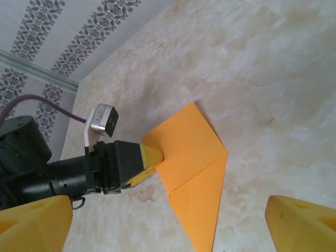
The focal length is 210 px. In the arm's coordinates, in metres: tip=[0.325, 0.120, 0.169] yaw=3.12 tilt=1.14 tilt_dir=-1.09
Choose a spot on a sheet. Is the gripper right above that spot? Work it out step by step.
Sheet: at (194, 152)
Where the gripper would land: (291, 218)
Gap right in the image ≈ -0.096 m
Gap up in the image ≈ 0.087 m
Image right, in the arm's axes = (cos(yaw), sin(yaw)) = (cos(3.12), sin(3.12)) = (-1.000, 0.022)
Image up, in the arm's axes = (-sin(yaw), cos(yaw)) = (-0.022, -1.000)
Move = gap right * image right + gap up * image up = -0.096 * (-1.000, 0.022) + 0.087 * (-0.022, -1.000) = (0.094, -0.089) m
Goal = tip + move = (0.325, 0.120) + (0.094, -0.089) = (0.419, 0.031) m
Length of the move = sqrt(0.094^2 + (-0.089)^2) = 0.129 m
Lined up (within 0.02 m)? 0.129 >= 0.02, so no
